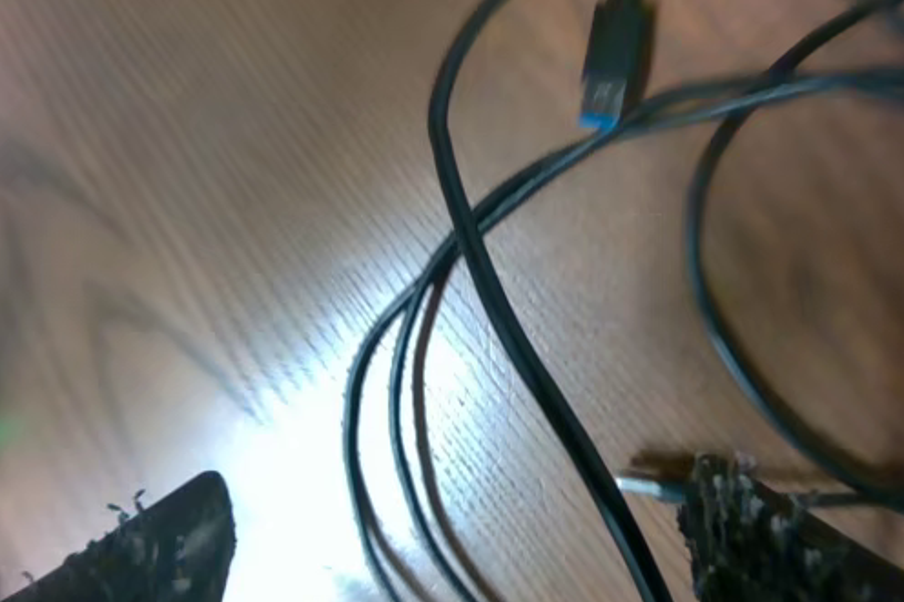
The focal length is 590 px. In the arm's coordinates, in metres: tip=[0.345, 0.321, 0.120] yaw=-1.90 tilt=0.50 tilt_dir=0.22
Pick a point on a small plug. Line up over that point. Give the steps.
Small plug: at (616, 66)
Spot straight below the gripper: (538, 404)
Offset right in the picture ≈ 0.026 m
Offset up in the picture ≈ 0.112 m
Picture right, in the arm's axes = (cos(yaw), sin(yaw)) = (cos(-1.90), sin(-1.90)) = (-0.323, -0.946)
Picture up, in the arm's axes = (-sin(yaw), cos(yaw)) = (0.946, -0.323)
Move = offset right × picture right + offset up × picture up = 0.026 × (-0.323, -0.946) + 0.112 × (0.946, -0.323) = (0.098, -0.061) m
Target = tip + move = (0.345, 0.321) + (0.098, -0.061) = (0.443, 0.260) m
Length of the move = √(0.098² + (-0.061)²) = 0.115 m
Lined up already (within 0.02 m)? 0.115 ≥ 0.02, so no
